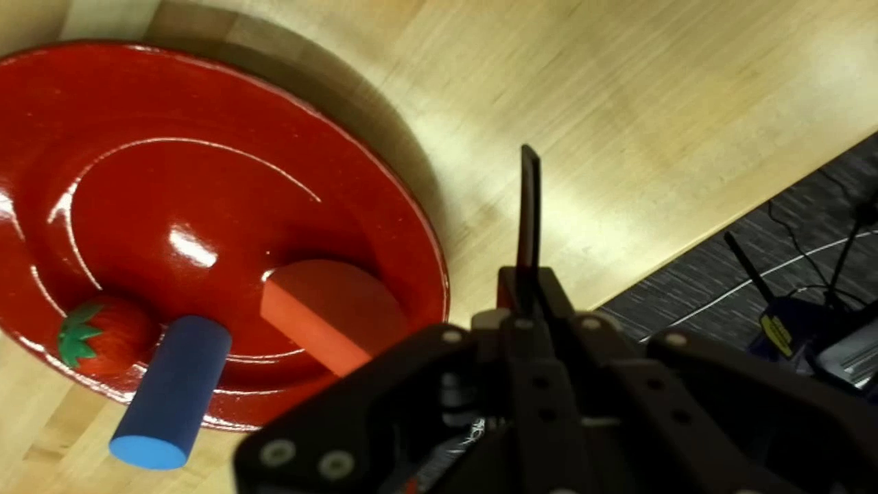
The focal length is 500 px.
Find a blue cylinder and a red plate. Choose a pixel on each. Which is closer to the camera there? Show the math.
Blue cylinder: pixel (178, 385), depth ~ 27.5 cm
Red plate: pixel (199, 186), depth ~ 24.9 cm
Comparison: 24.9 < 27.5
Closer to the camera: red plate
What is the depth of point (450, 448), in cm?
12.0
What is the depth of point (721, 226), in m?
0.26
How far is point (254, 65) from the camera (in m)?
0.22
